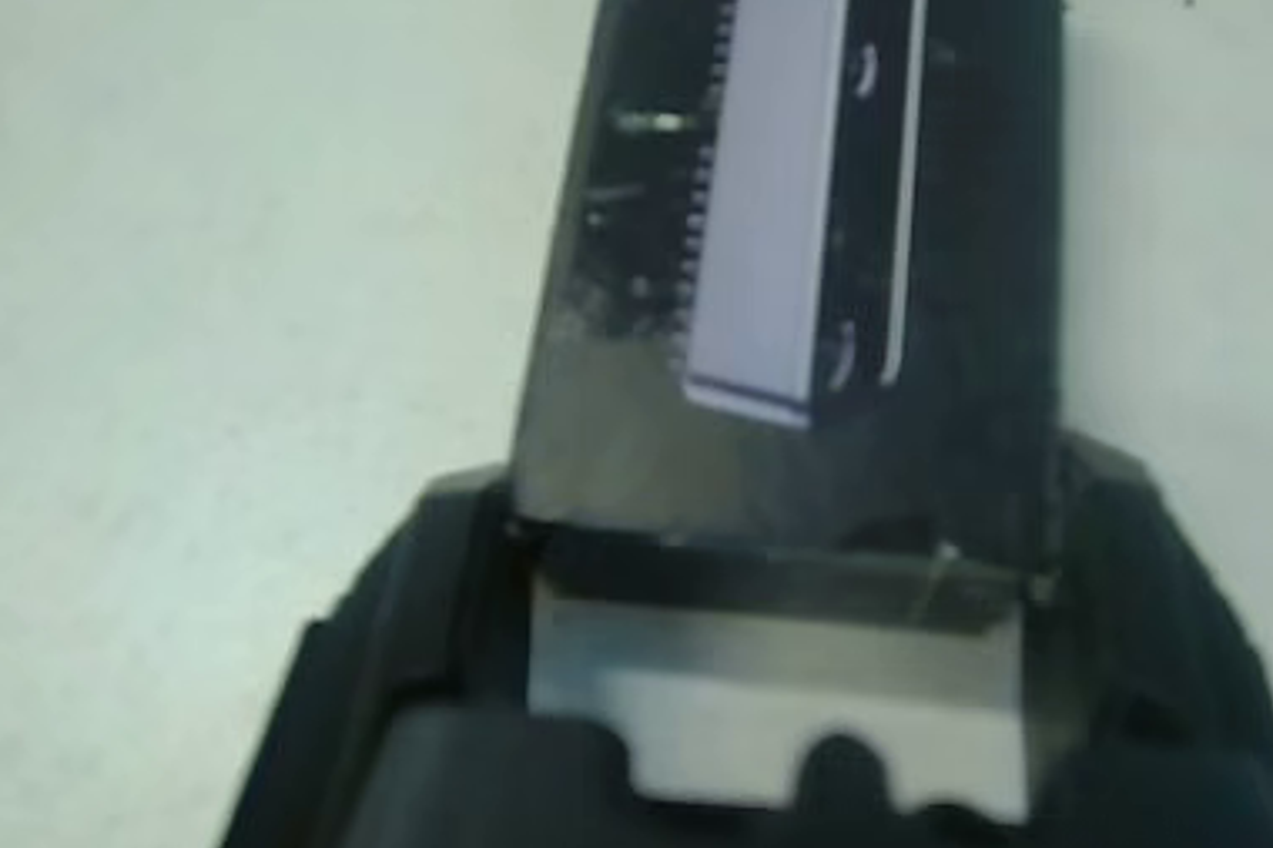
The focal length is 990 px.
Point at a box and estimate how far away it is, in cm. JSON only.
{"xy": [795, 387], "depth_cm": 9.5}
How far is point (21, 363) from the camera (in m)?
0.131
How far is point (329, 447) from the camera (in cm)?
12.7
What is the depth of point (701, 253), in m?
0.100
